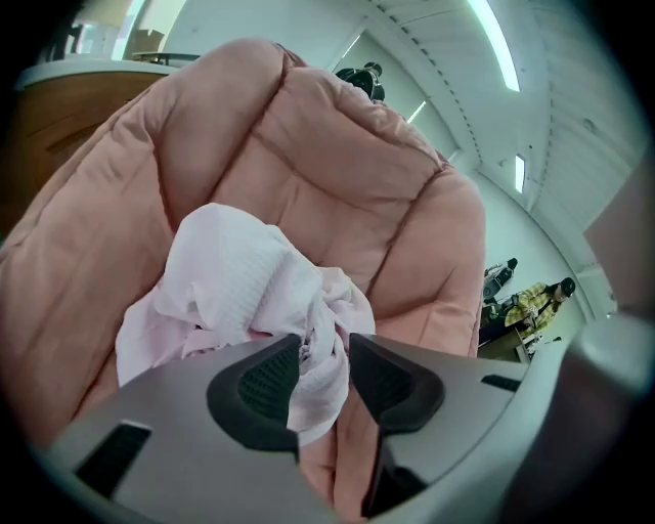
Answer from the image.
Okay, the surface at 389,153 versus the surface at 452,163: which one's closer to the camera?
Answer:
The surface at 389,153
What distance separates the surface at 308,150 from the camera?
Answer:
~23.5 cm
depth of the surface at 391,311
Answer:
~26.9 cm
Where along the depth axis is the surface at 411,316, counting from the camera?
Answer:
~23.5 cm
How far is the surface at 423,303 away from the surface at 411,316?
Answer:
~3.3 cm
Camera distance of the surface at 415,316?
Answer:
~23.2 cm
what is distance of the surface at 423,303 to the camera
Answer:
~24.1 cm
Any idea how far the surface at 415,316 is from the surface at 308,150?
Answer:
~33.8 cm
